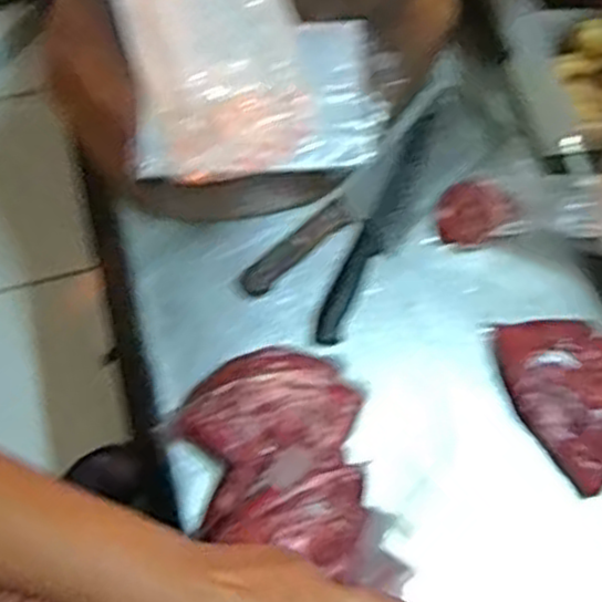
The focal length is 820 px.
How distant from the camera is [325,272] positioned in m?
0.795

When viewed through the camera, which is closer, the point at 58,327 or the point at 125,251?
the point at 125,251

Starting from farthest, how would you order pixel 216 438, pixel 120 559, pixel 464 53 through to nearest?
pixel 464 53 > pixel 216 438 > pixel 120 559

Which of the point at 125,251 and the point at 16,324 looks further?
the point at 16,324

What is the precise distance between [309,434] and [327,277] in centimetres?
17.0

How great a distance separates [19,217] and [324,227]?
828mm

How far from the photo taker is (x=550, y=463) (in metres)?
0.747

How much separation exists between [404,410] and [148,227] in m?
0.303

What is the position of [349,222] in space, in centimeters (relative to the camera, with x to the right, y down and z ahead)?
(4.8, -7.8, 80.5)

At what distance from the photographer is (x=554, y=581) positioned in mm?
738

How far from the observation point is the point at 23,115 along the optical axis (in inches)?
58.48

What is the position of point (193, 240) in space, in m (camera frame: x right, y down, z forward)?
(-0.106, -0.060, 0.801)

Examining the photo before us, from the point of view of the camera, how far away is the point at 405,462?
77.0cm

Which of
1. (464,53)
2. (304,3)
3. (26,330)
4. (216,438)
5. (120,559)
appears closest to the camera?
(120,559)

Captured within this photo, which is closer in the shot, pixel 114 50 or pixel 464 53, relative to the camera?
pixel 114 50

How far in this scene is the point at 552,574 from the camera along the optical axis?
2.427ft

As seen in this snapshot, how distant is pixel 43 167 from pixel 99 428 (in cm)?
47.9

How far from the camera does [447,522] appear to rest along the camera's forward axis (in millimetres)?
756

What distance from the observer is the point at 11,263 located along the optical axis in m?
1.424

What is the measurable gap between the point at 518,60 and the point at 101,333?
0.872 meters

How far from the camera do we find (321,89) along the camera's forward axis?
71.4 centimetres

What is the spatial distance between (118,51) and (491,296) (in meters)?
0.427

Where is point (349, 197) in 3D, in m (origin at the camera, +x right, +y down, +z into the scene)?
(0.048, -0.104, 0.810)
